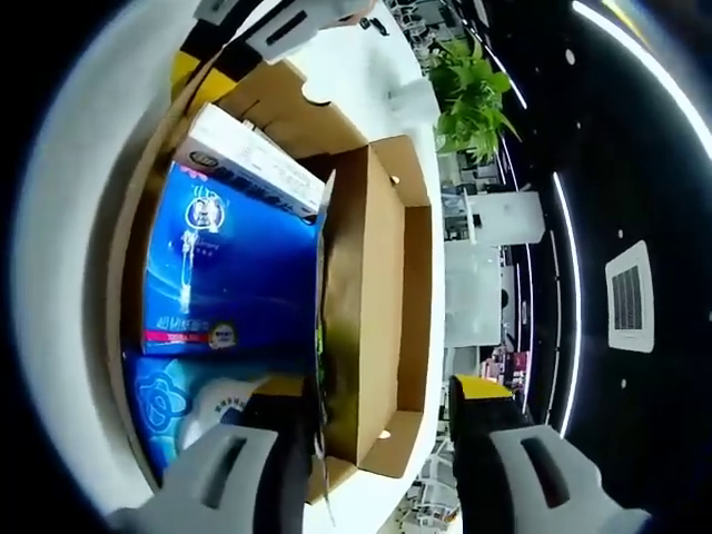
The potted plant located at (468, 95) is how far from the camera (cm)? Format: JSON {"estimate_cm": 41.4}
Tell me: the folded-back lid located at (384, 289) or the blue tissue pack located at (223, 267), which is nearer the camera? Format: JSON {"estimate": "blue tissue pack"}
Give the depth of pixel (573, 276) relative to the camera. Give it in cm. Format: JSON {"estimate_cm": 303.1}
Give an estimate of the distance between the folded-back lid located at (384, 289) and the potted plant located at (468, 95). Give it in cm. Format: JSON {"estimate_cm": 53.0}
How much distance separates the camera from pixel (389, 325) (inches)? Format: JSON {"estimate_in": 9.9}
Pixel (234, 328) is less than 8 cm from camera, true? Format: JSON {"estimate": false}
